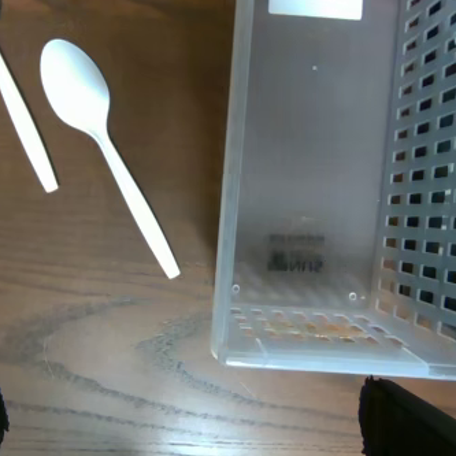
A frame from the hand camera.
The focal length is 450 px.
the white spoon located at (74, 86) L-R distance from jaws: Left: 0.065 m.
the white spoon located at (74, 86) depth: 0.280 m.
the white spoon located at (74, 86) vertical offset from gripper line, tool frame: Up: 0.039 m.
